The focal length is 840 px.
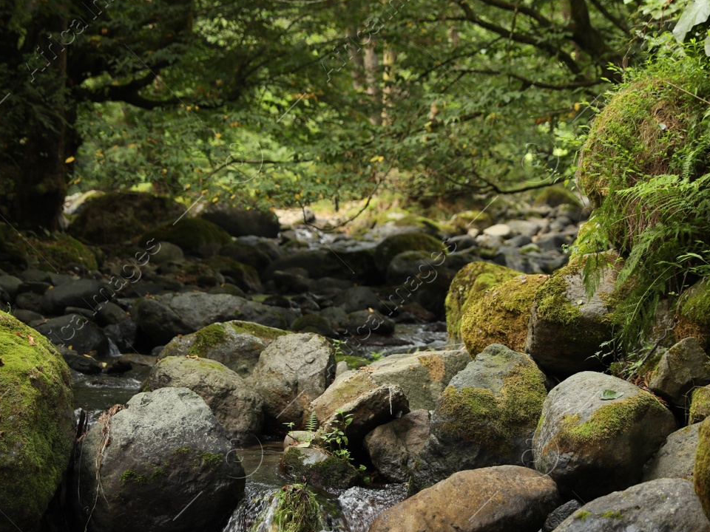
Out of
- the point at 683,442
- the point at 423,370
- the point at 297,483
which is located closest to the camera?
the point at 683,442

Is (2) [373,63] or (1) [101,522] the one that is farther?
(2) [373,63]

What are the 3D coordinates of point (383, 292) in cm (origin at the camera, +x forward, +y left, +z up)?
(1547, -53, -50)

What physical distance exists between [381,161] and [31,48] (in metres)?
6.64

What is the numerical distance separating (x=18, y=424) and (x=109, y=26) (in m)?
10.7

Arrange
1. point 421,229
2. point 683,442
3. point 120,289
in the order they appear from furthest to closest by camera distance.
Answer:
point 421,229
point 120,289
point 683,442

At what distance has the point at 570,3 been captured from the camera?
39.1 ft

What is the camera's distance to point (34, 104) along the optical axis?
1387 centimetres

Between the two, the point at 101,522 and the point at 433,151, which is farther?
the point at 433,151

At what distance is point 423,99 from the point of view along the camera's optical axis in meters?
12.0

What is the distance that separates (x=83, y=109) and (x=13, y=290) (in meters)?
3.93

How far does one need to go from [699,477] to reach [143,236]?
51.5 ft

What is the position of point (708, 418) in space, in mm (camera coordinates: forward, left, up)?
(4800, -2053, -887)

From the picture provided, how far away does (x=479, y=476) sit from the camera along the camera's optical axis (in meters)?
5.41

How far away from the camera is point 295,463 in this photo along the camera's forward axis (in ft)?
22.2

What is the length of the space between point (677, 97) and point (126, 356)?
24.7 feet

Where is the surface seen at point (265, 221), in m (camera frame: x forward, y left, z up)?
(21.57, 2.27, 1.12)

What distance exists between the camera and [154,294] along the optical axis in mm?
13897

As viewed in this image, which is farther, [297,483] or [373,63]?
[373,63]

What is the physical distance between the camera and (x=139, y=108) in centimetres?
1910

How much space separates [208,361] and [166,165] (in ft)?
18.5

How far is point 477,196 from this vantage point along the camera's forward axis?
81.3ft

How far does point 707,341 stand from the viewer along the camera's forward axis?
5.85 m
